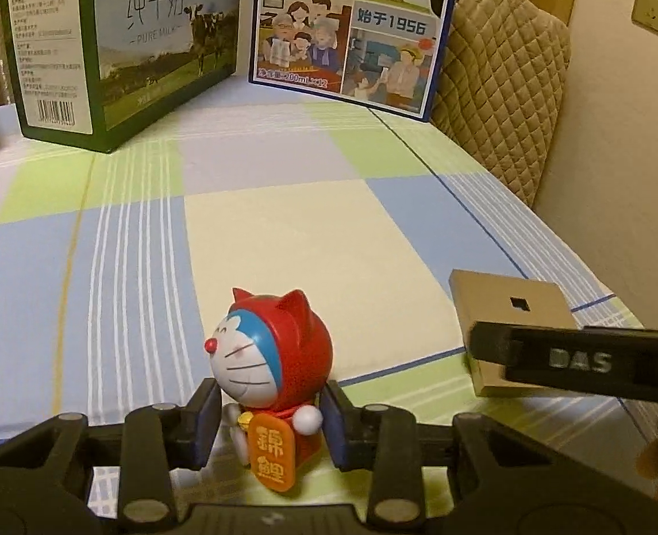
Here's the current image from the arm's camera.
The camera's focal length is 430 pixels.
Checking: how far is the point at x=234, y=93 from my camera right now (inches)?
About 18.5in
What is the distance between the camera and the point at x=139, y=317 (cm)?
About 21.0cm
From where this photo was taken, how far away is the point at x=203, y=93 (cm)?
About 46.1cm
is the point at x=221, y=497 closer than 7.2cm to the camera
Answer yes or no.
No
